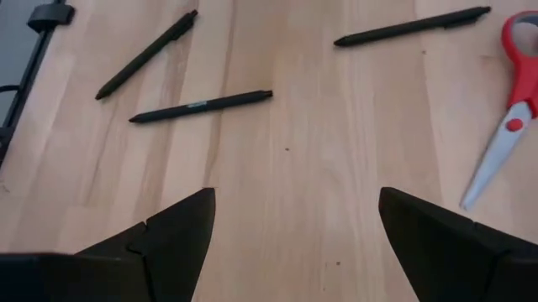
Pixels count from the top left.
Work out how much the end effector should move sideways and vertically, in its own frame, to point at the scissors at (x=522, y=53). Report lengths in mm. Shift 203 mm to the right and 55 mm up.
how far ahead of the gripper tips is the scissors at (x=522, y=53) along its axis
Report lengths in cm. 14.9 cm or so.
